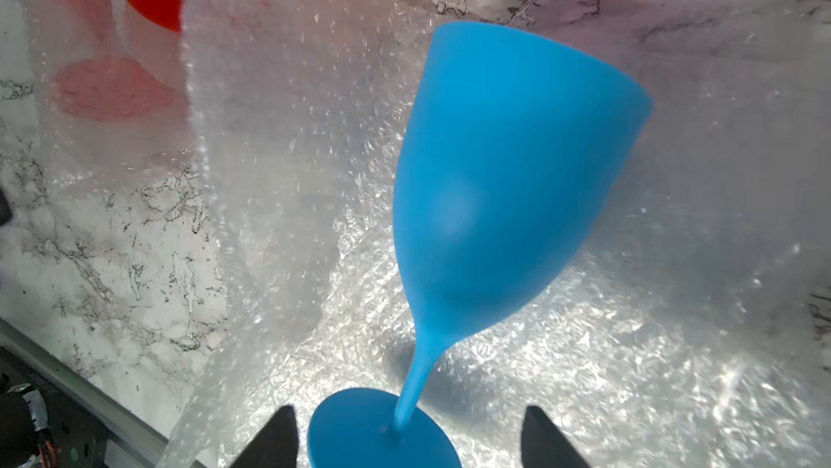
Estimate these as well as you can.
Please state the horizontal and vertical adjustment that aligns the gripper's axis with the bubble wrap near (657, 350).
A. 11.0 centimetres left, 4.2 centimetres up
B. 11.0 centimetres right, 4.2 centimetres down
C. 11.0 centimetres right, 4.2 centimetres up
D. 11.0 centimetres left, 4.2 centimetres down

B

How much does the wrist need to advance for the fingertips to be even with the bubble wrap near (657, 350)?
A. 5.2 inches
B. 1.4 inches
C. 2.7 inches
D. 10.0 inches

C

